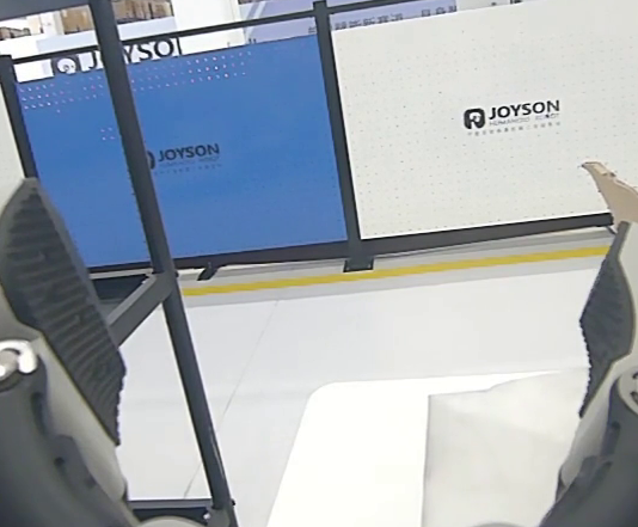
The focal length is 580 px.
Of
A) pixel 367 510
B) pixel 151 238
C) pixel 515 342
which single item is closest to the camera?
pixel 367 510

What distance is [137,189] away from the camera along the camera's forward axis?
661mm

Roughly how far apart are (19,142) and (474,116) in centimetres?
200.9

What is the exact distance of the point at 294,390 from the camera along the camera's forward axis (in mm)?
1763

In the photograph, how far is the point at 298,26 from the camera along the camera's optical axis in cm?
249.0

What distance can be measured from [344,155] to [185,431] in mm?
1329

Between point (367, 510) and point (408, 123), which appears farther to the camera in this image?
point (408, 123)

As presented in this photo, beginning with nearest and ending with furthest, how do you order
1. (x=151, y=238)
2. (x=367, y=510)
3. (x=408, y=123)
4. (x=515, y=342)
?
(x=367, y=510) → (x=151, y=238) → (x=515, y=342) → (x=408, y=123)

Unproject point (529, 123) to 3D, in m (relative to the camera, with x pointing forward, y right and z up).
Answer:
(2.290, 0.873, 0.575)

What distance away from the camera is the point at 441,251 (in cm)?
264.8

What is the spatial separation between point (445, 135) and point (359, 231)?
569 millimetres

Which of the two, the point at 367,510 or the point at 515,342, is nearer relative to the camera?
the point at 367,510

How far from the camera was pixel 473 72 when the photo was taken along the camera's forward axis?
2237mm

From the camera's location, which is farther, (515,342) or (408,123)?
(408,123)

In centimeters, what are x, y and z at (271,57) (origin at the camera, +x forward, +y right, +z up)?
(232.2, -19.5, 86.1)

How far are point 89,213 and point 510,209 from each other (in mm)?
1911

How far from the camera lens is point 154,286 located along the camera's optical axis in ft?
2.142

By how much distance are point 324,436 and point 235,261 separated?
7.155ft

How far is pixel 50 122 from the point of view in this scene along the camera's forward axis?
8.208ft

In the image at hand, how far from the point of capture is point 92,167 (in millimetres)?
2566

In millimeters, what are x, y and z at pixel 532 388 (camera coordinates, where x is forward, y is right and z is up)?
(606, 223, -131)

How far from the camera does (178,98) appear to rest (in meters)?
2.434

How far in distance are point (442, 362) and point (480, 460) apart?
1291 mm
